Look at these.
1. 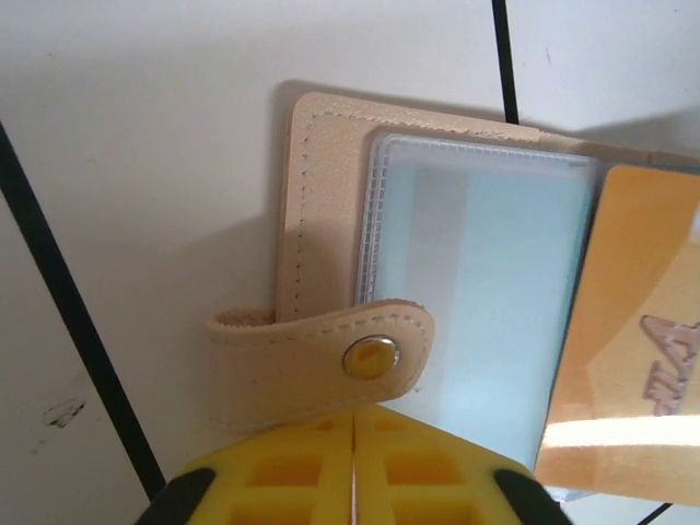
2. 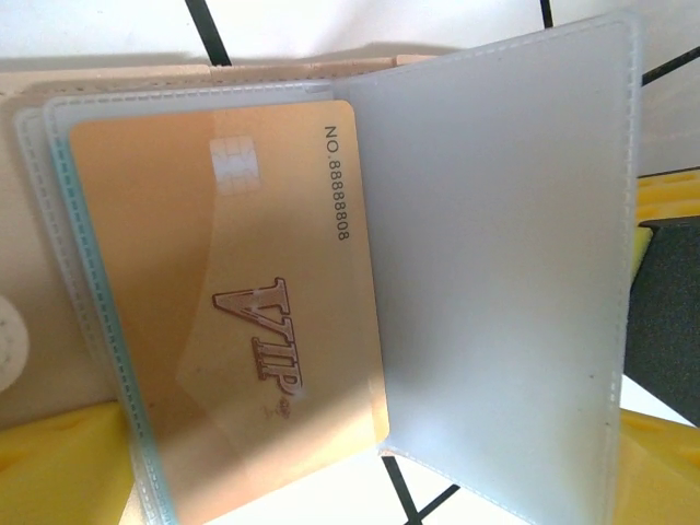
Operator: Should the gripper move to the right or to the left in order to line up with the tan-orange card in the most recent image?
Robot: left
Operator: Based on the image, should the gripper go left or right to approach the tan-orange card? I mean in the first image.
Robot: right
